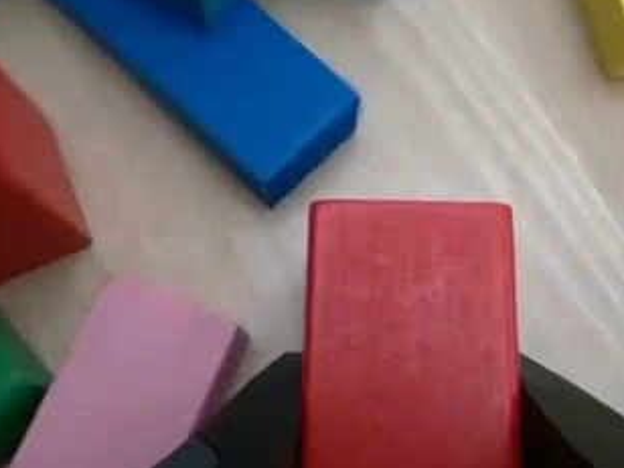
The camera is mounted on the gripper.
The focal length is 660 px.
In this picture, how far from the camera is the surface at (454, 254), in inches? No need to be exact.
4 in
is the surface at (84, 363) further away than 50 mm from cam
Yes
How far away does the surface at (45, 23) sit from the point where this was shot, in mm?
141 mm
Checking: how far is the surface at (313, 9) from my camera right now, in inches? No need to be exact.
6 in
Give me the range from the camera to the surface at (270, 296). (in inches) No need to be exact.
5 in
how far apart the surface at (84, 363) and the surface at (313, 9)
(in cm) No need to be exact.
8 cm
